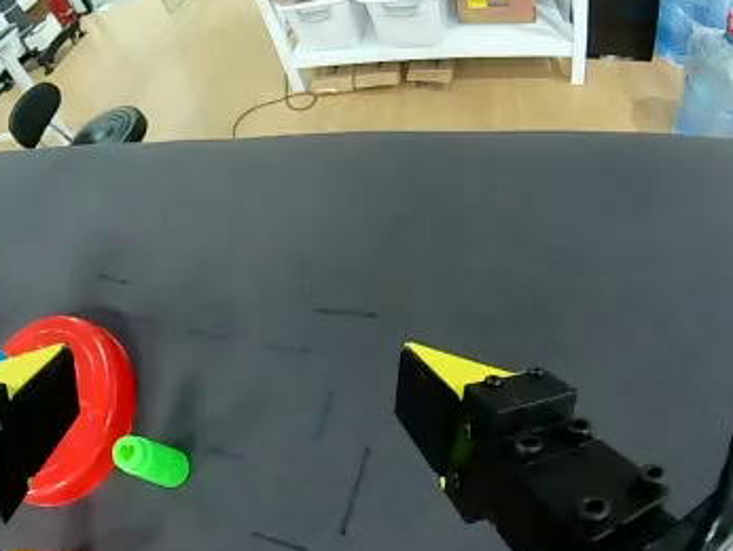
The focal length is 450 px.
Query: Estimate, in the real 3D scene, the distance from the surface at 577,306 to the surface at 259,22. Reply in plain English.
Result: distance from the surface at 577,306 to the surface at 259,22 is roughly 2397 millimeters
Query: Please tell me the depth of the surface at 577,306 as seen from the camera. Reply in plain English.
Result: Seen from the camera, the surface at 577,306 lies at a depth of 277 millimeters.
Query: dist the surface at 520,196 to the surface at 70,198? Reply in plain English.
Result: The actual distance between the surface at 520,196 and the surface at 70,198 is close to 491 millimeters.
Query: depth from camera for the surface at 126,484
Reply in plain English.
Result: Seen from the camera, the surface at 126,484 lies at a depth of 262 millimeters.
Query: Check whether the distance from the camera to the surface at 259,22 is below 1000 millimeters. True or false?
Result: False
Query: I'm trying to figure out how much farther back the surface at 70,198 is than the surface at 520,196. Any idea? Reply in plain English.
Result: From the camera, the surface at 70,198 is more distant than the surface at 520,196 by 120 millimeters.
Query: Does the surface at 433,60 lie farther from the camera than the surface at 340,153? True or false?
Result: True
